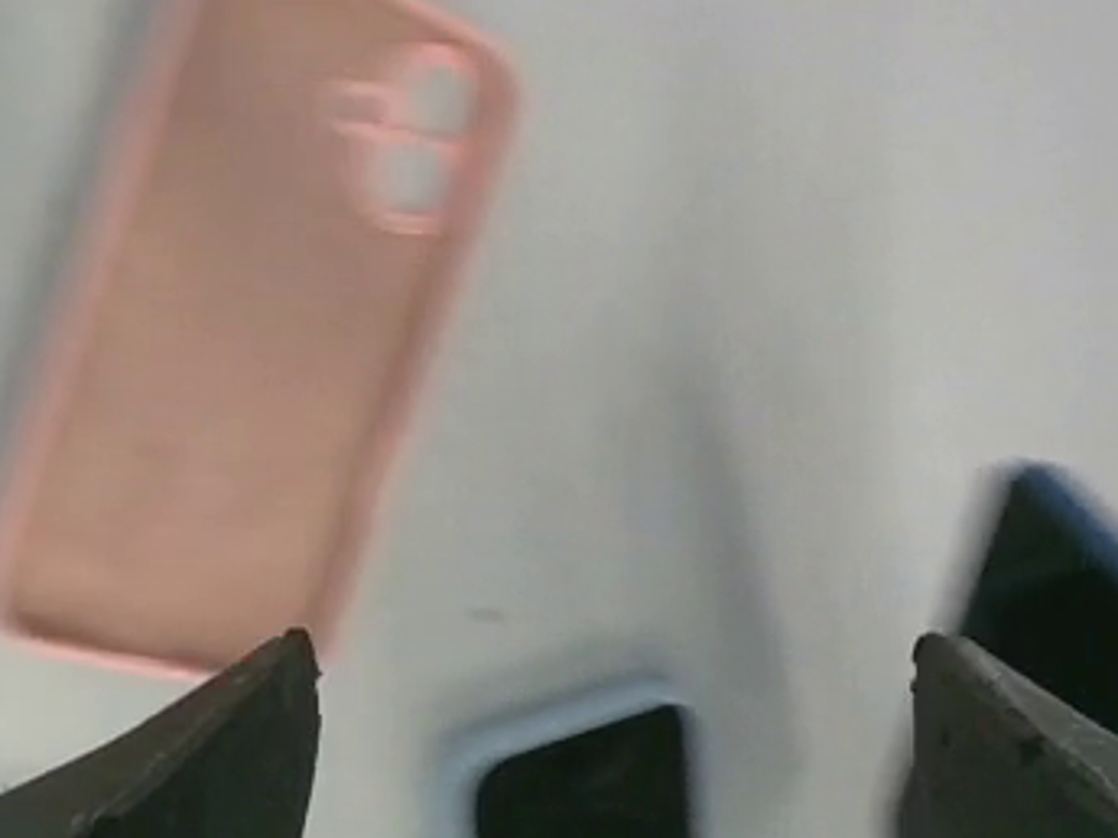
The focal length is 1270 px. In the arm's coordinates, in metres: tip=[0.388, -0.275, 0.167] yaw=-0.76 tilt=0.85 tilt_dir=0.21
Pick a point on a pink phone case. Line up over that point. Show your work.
Pink phone case: pixel (316, 125)
Where the gripper would land: (243, 474)
Error right in the picture ≈ 0.019 m
Error up in the picture ≈ 0.073 m
Picture right, in the arm's axes = (cos(yaw), sin(yaw)) = (cos(-0.76), sin(-0.76)) = (0.725, -0.689)
Picture up, in the arm's axes = (-sin(yaw), cos(yaw)) = (0.689, 0.725)
Move = error right × picture right + error up × picture up = 0.019 × (0.725, -0.689) + 0.073 × (0.689, 0.725) = (0.064, 0.040) m
Target = tip + move = (0.388, -0.275) + (0.064, 0.040) = (0.452, -0.235) m
Length of the move = √(0.064² + 0.040²) = 0.075 m
Already lined up (within 0.02 m)? 0.075 ≥ 0.02, so no
